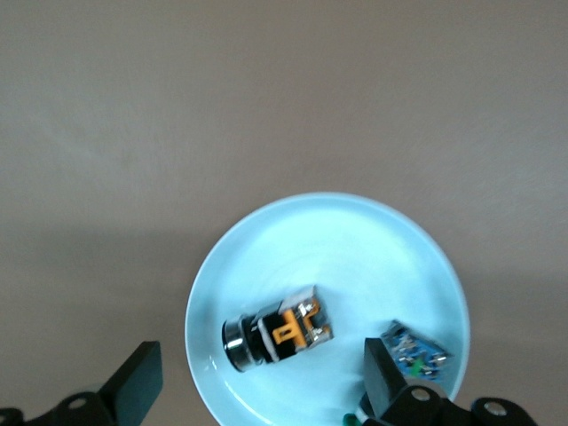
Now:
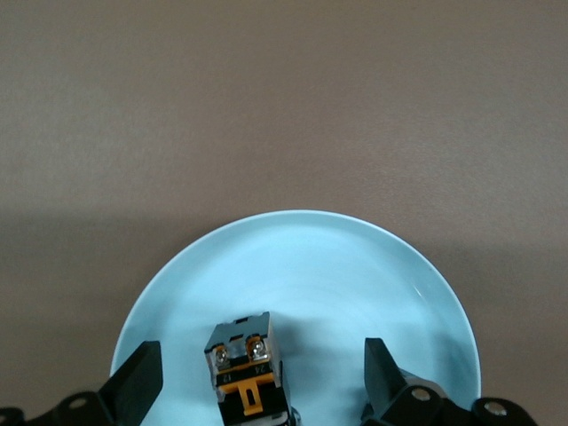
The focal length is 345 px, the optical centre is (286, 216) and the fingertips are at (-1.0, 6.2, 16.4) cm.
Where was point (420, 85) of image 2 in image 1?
[423, 93]
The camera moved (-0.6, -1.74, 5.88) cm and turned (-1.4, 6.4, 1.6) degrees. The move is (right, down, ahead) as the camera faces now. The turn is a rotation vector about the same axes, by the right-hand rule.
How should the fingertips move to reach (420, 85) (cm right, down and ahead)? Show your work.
Same point in image 1: (423, 93)
Lens distortion: small
With the camera's turn undone = (423, 93) rotated by (1.4, -6.4, -1.6) degrees = (378, 85)
Parallax in x = 378 - 420 = -42 px
Pixels from centre = 378 - 286 = 92 px
Depth = (focal length · move right - pixels from centre · move ahead) / parallax = (345 · (-0.6) - 92 · 5.88) / (-42) = (-207 - 540.96) / (-42) = -747.96 / (-42) = 17.8 cm
Right of the camera = (x - centre x) · depth / focal length = (420 - 286) · 17.8 / 345 = 6.9 cm
Down from the camera = (y - centre y) · depth / focal length = (85 - 216) · 17.8 / 345 = -6.8 cm
Offset = (right, down, depth) - fingertips = (6.9, -6.8, 17.8) - (-1.0, 6.2, 16.4) = (7.9, -13.0, 1.4) cm
Is that point where the fingertips would close? no
